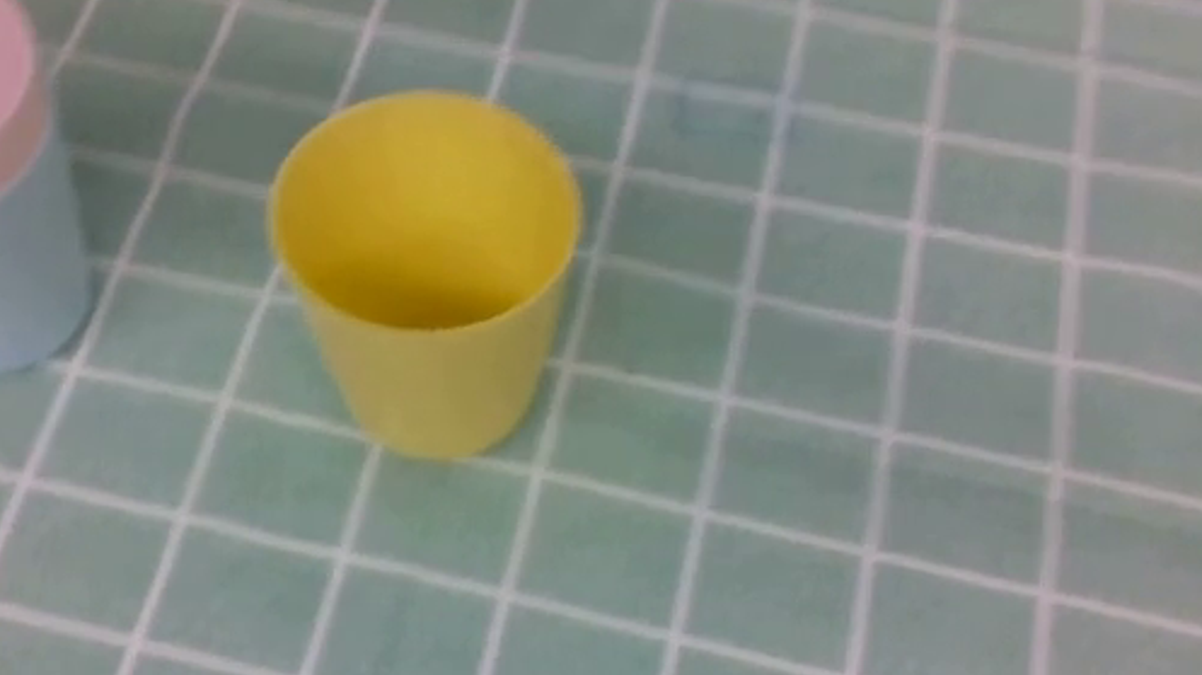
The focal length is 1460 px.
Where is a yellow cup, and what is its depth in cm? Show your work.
Position in the image: (424, 211)
Edges: (374, 100), (517, 425)
Size in the image = √((517 - 374)² + (425 - 100)²) = 355 px
True size ≈ 10.1 cm
Depth = focal length × true size / size in the image = 1460 × 10.1 / 355 = 41.5 cm
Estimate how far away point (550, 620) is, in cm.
41.0
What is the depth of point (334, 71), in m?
0.506
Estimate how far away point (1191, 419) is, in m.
0.444
